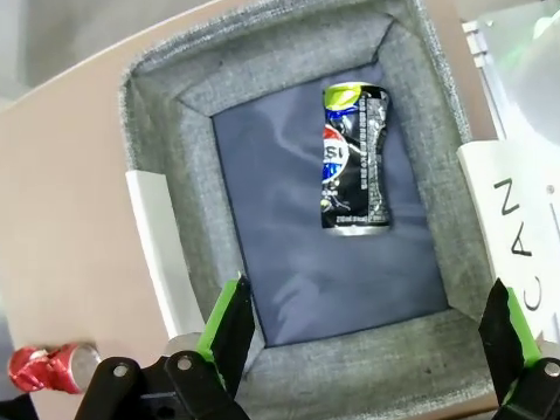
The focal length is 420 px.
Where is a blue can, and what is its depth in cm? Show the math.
Position in the image: (354, 155)
Edge pixels: (354, 82), (355, 233)
Span in the image = sqrt((355 - 354)^2 + (233 - 82)^2) = 151 px
True span: about 10.8 cm
Distance from the camera = focal length * true span / span in the image = 420 * 10.8 / 151 = 30.0 cm
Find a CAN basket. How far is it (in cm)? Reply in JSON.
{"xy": [291, 80], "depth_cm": 35.1}
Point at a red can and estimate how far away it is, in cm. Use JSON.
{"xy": [55, 369], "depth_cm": 34.4}
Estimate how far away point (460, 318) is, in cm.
31.3
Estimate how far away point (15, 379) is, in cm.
34.9
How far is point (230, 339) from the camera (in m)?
0.118
